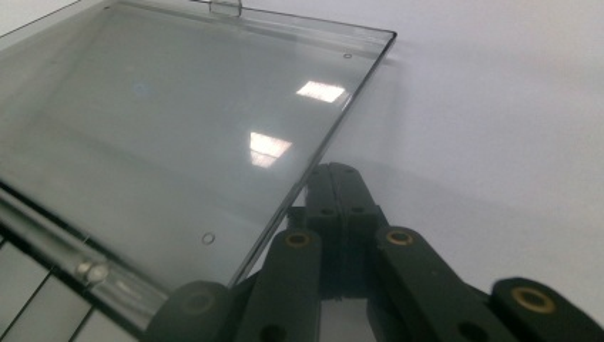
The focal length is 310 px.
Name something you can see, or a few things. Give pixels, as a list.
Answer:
- lid [184, 134]

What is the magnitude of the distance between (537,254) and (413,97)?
0.227 ft

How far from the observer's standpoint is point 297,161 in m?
0.108

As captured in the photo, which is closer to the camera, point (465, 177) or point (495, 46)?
point (465, 177)

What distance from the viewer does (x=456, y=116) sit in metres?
0.119

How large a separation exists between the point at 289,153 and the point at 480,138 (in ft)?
0.231

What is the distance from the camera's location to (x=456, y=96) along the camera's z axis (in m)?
0.123

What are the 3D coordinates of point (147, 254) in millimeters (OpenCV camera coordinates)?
(-49, 27, 99)

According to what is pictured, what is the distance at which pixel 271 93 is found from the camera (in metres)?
0.134

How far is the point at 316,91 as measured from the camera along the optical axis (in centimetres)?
12.6

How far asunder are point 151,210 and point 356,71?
0.101 meters

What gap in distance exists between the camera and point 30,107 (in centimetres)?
16.9

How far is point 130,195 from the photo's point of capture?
0.117 m

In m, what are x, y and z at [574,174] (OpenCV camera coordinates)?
(0.091, 0.001, 0.102)

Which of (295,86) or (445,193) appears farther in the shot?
(295,86)

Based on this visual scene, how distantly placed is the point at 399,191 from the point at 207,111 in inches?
3.50

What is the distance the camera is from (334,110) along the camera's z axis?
117mm

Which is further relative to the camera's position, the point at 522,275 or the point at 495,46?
the point at 495,46
